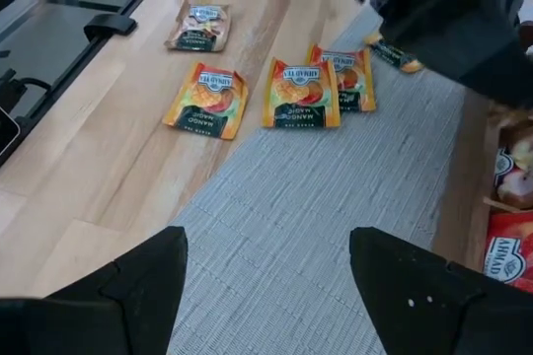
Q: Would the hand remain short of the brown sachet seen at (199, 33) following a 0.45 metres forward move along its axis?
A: no
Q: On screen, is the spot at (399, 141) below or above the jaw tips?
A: above
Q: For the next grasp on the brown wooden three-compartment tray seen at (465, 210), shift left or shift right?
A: right
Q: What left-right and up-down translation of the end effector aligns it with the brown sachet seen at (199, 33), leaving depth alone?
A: left by 0.054 metres, then up by 0.083 metres
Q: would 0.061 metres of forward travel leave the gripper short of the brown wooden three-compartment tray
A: yes
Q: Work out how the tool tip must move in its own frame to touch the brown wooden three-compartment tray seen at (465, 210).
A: right by 0.148 metres, then down by 0.043 metres, then forward by 0.104 metres
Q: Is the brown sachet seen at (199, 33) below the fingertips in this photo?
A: no
